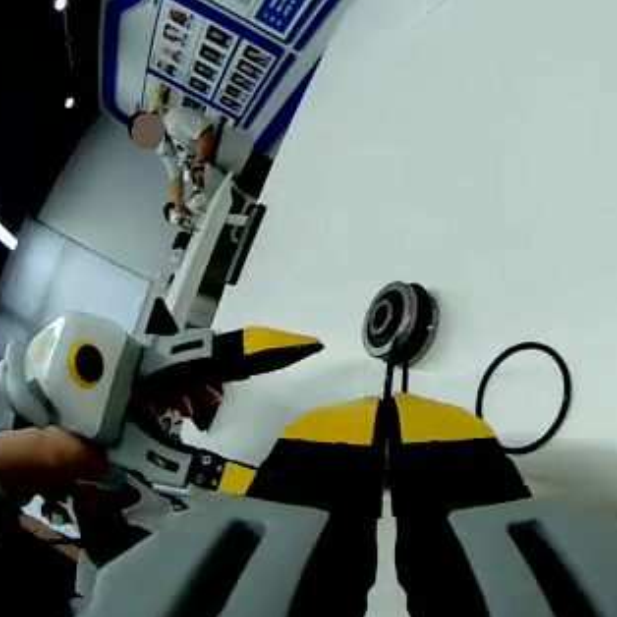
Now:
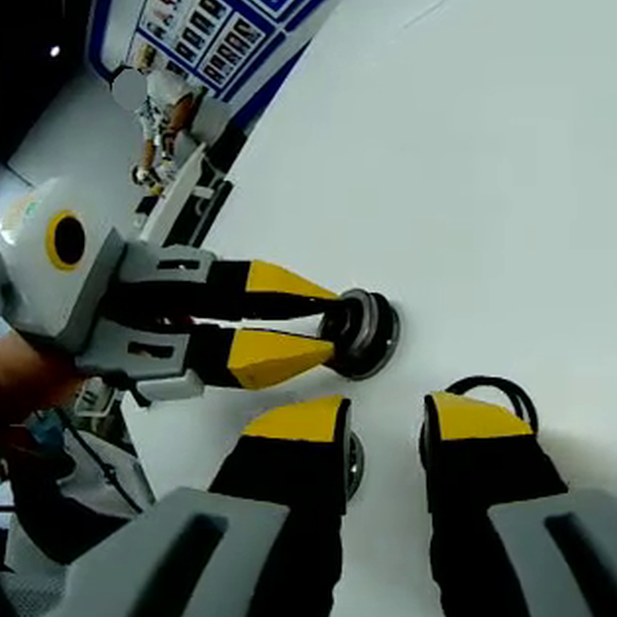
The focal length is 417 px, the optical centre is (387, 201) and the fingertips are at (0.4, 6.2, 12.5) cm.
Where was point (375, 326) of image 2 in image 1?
[415, 314]
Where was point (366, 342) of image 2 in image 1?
[408, 330]
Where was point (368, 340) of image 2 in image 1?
[410, 328]
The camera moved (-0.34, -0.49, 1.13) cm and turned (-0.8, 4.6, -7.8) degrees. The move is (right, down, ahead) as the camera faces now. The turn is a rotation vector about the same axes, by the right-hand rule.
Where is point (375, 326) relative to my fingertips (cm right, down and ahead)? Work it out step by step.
In image 1: (415, 314)
Lens distortion: small
Without the rotation = (415, 314) rotated by (0.8, -4.6, 7.8) degrees = (366, 308)
Disparity in y = 308 - 326 = -18 px
Pixels from centre = 308 - 201 = 107 px
Depth = (focal length × move down - pixels from centre × move ahead) / disparity = (417 × (-0.49) - 107 × 1.13) / (-18) = (-204.33 - 120.91) / (-18) = -325.24 / (-18) = 18.1 cm
Right of the camera ≈ -0.5 cm
Down from the camera ≈ 5.6 cm
From the fingertips = (right, down, depth) - fingertips = (-0.5, 5.6, 18.1) - (0.4, 6.2, 12.5) = (-0.9, -0.6, 5.6) cm
Between the fingers? no
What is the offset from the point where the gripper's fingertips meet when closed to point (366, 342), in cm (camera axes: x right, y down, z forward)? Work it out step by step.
In image 1: (408, 330)
Lens distortion: too large to triangulate
Depth by eye ≈ 17.6 cm
Right of the camera ≈ -0.9 cm
Down from the camera ≈ 6.2 cm
From the fingertips = (right, down, depth) - fingertips = (-0.9, 6.2, 17.6) - (0.4, 6.2, 12.5) = (-1.3, 0.0, 5.1) cm
Between the fingers? no
